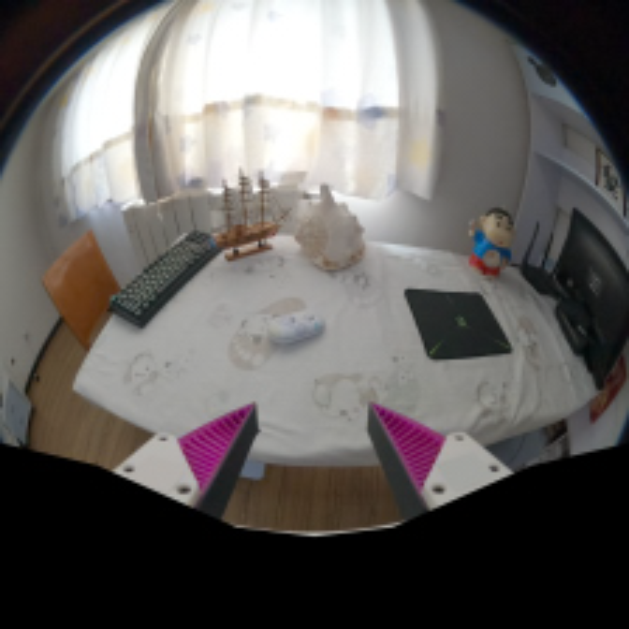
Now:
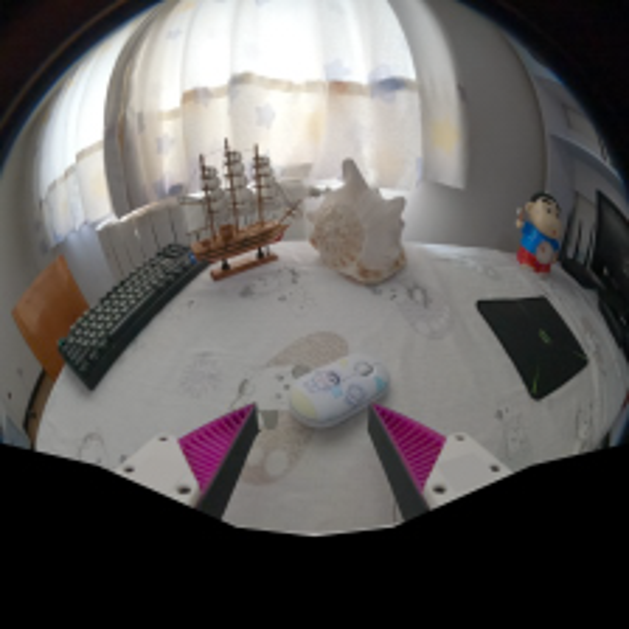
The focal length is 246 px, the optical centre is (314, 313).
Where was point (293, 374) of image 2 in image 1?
[272, 317]
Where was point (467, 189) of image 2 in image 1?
[434, 200]
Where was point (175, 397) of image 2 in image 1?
[203, 328]
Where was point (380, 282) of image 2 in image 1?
[338, 269]
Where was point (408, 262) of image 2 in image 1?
[364, 257]
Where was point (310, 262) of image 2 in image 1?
[293, 252]
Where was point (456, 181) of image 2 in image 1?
[425, 193]
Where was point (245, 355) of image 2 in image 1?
[246, 307]
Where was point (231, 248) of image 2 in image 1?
[241, 240]
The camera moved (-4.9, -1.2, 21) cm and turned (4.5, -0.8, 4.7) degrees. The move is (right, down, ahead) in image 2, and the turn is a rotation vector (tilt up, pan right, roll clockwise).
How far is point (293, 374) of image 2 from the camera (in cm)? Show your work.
Same point in image 1: (272, 317)
Lens distortion: small
Corrected for the turn = (272, 317) rotated by (-4.5, 0.8, -4.7) degrees = (277, 340)
Parallax in y = 340 - 374 = -34 px
Pixels from centre = 340 - 313 = 27 px
Depth = (focal length * move down - pixels from centre * move ahead) / parallax = (246 * (-1.2) - 27 * 21) / (-34) = (-295.2 - 567) / (-34) = -862.2 / (-34) = 25.4 cm
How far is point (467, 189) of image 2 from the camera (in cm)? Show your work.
Same point in image 1: (434, 200)
Lens distortion: too large to triangulate
Depth ≈ 61.1 cm
